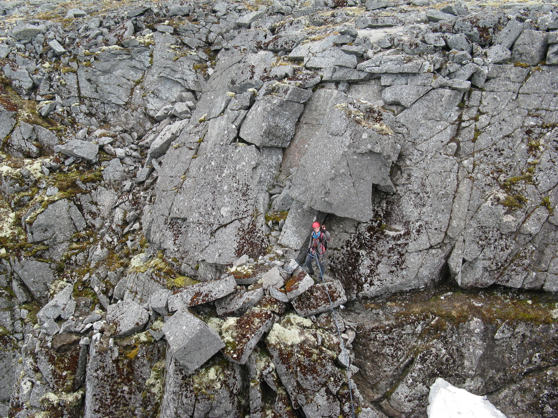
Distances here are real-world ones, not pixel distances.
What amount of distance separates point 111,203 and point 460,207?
16.7 meters

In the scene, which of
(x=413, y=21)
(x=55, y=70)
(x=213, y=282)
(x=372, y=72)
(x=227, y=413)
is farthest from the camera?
(x=55, y=70)

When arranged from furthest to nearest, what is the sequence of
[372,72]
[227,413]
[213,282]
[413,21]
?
[413,21] → [372,72] → [213,282] → [227,413]

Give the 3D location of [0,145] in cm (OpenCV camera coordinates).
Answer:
(-1492, -342, 1541)

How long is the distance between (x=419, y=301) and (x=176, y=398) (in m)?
8.26

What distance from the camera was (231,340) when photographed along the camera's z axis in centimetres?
857

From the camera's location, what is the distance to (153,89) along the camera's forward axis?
19.0 metres

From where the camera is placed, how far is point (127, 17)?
67.2ft

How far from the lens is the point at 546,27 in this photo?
36.6 feet

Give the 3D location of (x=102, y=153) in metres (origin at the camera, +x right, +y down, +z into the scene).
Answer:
(-10.27, -3.27, 16.80)

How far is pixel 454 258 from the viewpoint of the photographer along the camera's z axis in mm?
9898

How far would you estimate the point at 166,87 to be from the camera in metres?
19.1

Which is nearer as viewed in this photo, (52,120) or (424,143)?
(424,143)

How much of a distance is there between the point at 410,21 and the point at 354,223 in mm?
11608

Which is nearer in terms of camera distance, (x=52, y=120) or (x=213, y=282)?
(x=213, y=282)

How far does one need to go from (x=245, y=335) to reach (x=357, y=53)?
12.6m

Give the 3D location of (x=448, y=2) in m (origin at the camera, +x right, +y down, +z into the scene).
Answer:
(9.69, -11.85, 16.50)

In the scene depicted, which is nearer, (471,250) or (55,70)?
(471,250)

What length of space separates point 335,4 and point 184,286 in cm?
2099

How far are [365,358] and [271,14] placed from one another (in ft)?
72.3

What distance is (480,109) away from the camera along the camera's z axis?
35.6 ft

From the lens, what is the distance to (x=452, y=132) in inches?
429

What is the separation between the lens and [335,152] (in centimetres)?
1067
